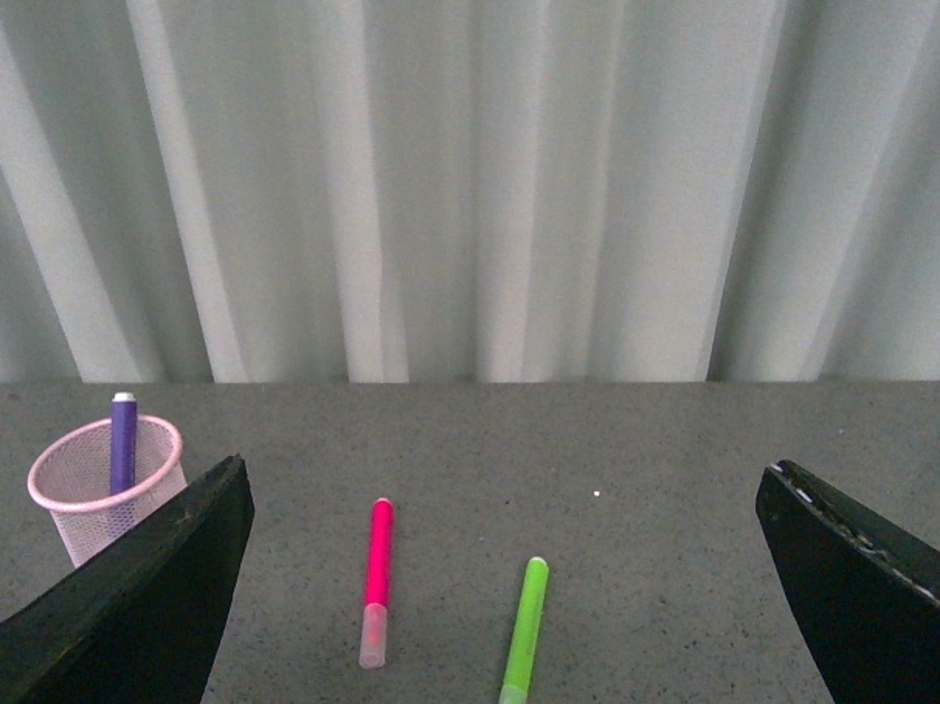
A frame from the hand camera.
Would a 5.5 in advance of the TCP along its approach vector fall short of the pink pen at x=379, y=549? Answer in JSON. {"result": true}
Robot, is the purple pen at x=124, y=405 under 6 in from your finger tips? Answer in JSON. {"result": false}
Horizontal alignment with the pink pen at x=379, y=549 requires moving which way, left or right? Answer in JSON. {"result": "left"}
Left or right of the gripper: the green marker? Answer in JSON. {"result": "right"}
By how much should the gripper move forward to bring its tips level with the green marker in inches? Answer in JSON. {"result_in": 7.9}
